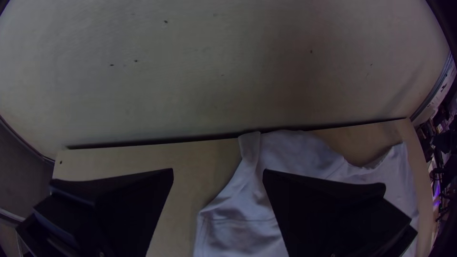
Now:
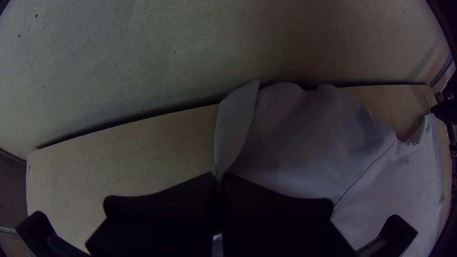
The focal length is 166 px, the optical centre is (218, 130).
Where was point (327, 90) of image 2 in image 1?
[299, 133]
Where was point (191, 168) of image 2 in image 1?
[218, 172]
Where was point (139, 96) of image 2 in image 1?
[185, 127]
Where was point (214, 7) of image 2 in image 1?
[242, 90]
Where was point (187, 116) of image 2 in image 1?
[216, 144]
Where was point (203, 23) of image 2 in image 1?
[235, 97]
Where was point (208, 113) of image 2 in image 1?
[228, 144]
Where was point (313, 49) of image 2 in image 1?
[292, 109]
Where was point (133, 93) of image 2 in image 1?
[182, 125]
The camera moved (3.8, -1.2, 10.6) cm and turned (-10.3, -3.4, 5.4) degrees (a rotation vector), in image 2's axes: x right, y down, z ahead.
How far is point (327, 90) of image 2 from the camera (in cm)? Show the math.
Match in image 1: (299, 133)
Lens distortion: too large to triangulate
Estimated depth ≈ 14.0 cm
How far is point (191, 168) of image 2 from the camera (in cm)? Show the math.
Match in image 1: (218, 172)
Lens distortion: small
Without the rotation = (218, 172) rotated by (10.3, 3.4, -5.4) degrees = (230, 141)
Parallax in x = 230 − 191 = 39 px
Pixels from centre = 230 − 218 = 12 px
Depth = (focal length × move right − pixels from centre × move ahead) / parallax = (166 × 3.8 − 12 × 10.6) / 39 = (630.8 − 127.2) / 39 = 503.6 / 39 = 12.9 cm
